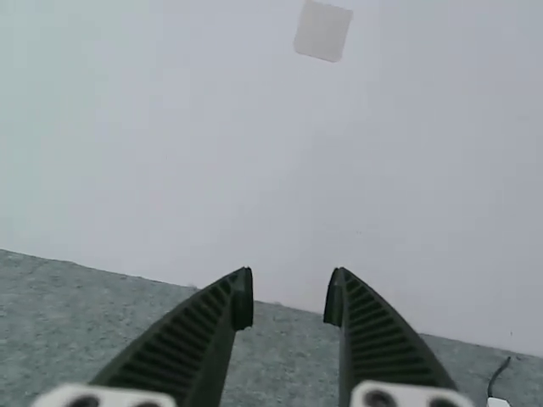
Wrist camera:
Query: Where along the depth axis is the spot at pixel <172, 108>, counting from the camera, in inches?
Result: Around 17.1 in
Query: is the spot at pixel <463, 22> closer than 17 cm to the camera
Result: No
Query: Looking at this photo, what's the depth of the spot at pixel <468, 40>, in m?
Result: Around 0.389 m
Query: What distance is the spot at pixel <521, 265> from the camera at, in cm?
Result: Around 46.3 cm
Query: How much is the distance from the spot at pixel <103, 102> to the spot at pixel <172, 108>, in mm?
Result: Around 81 mm
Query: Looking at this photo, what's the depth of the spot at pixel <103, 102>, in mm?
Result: Around 440 mm
